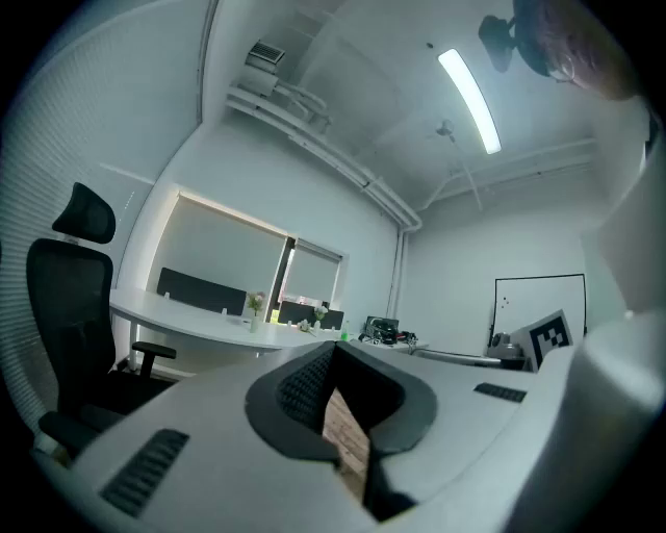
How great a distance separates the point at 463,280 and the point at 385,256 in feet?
4.077

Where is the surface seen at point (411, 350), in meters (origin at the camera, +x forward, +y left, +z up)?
(1.593, -0.929, -0.985)

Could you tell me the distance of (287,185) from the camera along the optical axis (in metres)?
1.648

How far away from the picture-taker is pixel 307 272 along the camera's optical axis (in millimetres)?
1904

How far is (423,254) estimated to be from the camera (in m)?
2.505

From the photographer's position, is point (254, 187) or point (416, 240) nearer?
point (254, 187)

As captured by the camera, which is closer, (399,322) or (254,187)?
(254,187)

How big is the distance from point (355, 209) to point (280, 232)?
3.719 ft

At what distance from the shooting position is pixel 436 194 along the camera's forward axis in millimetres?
2152

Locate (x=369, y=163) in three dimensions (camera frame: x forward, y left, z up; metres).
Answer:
(2.294, -0.628, 1.691)

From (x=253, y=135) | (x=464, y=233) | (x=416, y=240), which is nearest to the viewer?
(x=253, y=135)

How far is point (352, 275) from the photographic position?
2.068 meters

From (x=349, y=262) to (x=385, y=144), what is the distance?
1842 mm

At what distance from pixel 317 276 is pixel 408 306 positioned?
1.632 metres

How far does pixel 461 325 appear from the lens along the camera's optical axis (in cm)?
171.2

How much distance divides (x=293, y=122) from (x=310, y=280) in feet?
5.885

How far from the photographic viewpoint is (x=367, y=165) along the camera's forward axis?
2.327 m

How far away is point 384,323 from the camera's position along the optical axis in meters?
1.768

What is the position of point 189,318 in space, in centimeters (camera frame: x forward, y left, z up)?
(80.6, 94.3, -34.6)

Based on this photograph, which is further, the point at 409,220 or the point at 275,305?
the point at 409,220

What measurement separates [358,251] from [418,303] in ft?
4.350

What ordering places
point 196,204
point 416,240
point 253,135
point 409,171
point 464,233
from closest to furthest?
point 196,204, point 253,135, point 464,233, point 409,171, point 416,240

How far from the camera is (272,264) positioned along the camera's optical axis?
1640 millimetres
